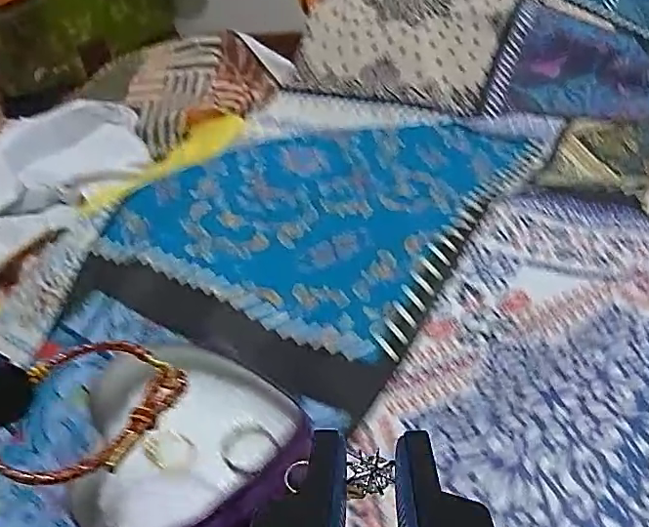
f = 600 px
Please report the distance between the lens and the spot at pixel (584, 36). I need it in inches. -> 23.1 in
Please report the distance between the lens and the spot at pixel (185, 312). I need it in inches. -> 12.7 in
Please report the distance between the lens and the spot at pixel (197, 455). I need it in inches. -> 9.1 in
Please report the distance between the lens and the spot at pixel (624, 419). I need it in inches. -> 7.3 in
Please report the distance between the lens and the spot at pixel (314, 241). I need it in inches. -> 13.9 in
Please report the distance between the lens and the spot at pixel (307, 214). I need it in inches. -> 14.5 in
